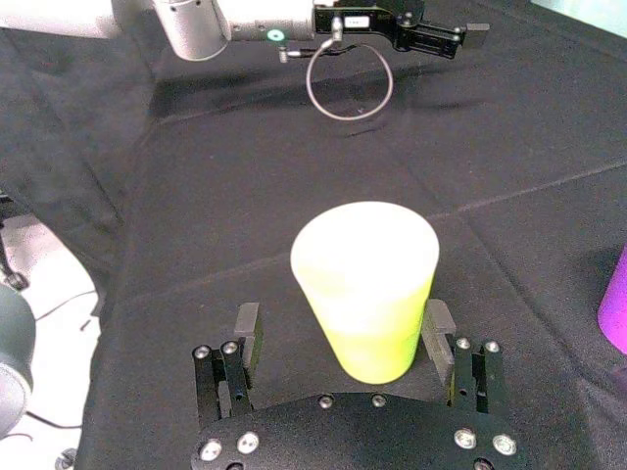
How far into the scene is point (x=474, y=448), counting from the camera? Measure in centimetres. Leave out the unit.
11
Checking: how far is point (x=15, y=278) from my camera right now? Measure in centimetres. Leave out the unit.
138
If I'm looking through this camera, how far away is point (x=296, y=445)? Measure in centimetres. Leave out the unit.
12
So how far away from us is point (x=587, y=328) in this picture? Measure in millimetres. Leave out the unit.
218
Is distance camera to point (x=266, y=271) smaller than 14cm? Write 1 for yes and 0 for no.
0
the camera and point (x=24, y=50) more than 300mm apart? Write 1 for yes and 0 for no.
1
